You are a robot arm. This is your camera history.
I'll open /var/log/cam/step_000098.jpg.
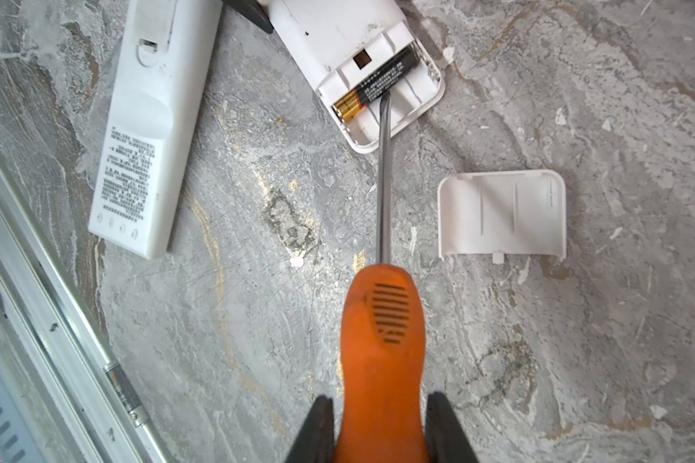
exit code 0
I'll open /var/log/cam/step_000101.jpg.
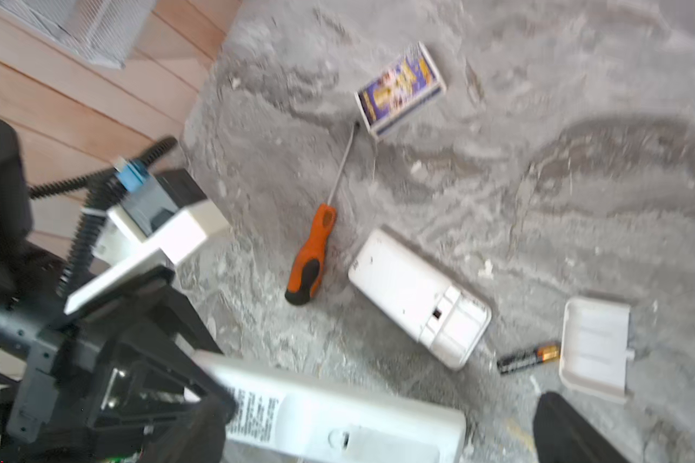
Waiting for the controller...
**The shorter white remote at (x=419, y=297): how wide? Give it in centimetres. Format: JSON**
{"result_cm": 5.8}

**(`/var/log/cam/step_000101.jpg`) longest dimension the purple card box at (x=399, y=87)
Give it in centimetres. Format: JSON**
{"result_cm": 9.1}

